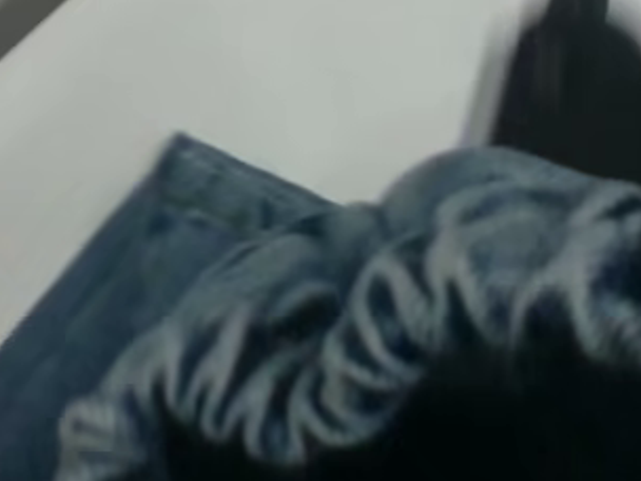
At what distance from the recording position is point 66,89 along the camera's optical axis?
46.5 centimetres

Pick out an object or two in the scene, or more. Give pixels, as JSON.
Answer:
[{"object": "gathered waistband", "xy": [500, 277]}]

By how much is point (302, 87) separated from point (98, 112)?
0.254 feet

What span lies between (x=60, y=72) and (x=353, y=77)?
0.362ft

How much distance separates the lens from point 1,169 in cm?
44.2

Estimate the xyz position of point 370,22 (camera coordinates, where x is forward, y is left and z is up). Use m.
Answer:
(0.507, -0.020, 0.087)

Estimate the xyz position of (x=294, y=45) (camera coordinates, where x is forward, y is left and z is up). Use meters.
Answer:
(0.493, 0.010, 0.075)

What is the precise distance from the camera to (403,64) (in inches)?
19.60

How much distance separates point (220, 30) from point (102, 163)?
7.8cm

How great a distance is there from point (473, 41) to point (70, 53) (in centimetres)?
15.8

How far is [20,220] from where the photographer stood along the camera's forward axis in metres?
0.433

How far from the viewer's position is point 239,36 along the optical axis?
49.1cm

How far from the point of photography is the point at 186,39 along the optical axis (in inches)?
19.16

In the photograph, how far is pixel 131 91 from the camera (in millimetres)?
469

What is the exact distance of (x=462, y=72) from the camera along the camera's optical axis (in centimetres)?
50.1
